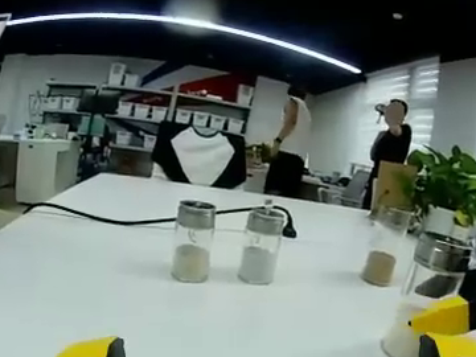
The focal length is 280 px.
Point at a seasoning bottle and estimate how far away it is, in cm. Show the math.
Location: (196, 214)
Edge pixels: (175, 240), (211, 243)
Size in the image = √((211 − 175)² + (243 − 240)²) = 36 px
Real size ≈ 4.1 cm
Distance = focal length × real size / size in the image = 280 × 4.1 / 36 = 31.9 cm
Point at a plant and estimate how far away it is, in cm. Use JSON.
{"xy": [455, 181], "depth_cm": 78.9}
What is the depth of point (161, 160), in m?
1.133
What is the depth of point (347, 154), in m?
4.200
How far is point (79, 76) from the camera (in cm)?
359.2
